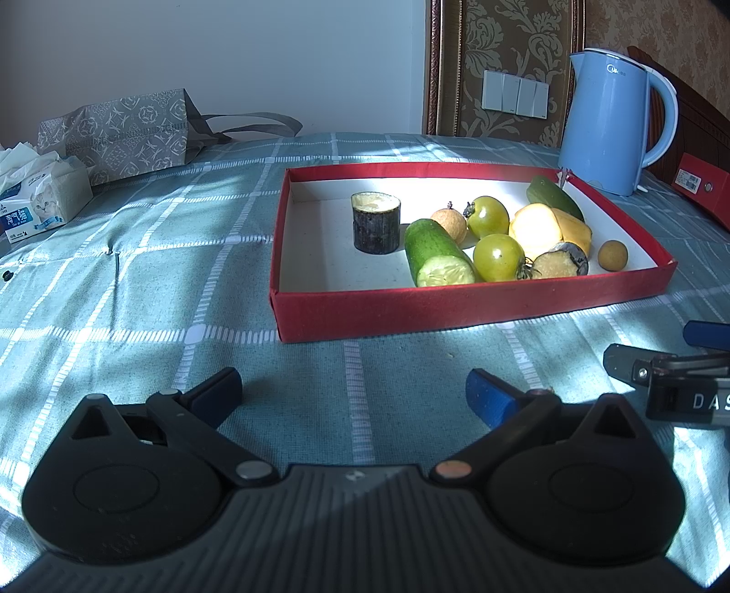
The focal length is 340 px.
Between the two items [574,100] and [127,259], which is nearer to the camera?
[127,259]

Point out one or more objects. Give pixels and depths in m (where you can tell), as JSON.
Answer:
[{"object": "tissue pack", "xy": [41, 196]}, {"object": "whole cucumber", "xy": [555, 197], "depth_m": 0.273}, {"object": "patterned bag", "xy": [123, 132], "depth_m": 0.377}, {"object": "shallow red box", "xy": [411, 310], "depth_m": 0.167}, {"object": "blue electric kettle", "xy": [609, 123], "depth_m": 0.365}]

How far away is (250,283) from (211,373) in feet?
0.243

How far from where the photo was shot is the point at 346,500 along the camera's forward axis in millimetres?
50

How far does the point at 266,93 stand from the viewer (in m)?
0.611

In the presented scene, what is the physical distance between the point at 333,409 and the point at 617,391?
0.155 meters

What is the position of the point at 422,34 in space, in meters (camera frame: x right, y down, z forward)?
(0.134, -0.506, 0.527)

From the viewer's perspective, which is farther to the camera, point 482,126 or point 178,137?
point 482,126

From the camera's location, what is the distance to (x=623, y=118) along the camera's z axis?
349 mm

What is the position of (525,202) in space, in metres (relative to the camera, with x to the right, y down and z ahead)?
(0.181, -0.093, 0.320)

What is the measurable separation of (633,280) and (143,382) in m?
0.311

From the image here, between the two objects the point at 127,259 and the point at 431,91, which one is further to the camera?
the point at 431,91

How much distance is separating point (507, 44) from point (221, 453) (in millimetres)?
808

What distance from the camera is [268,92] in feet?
2.001

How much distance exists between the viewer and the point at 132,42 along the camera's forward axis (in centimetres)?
49.1

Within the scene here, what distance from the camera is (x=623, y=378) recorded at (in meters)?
0.136

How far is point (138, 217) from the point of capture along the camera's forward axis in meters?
0.305

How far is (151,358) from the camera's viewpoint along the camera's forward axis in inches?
6.30
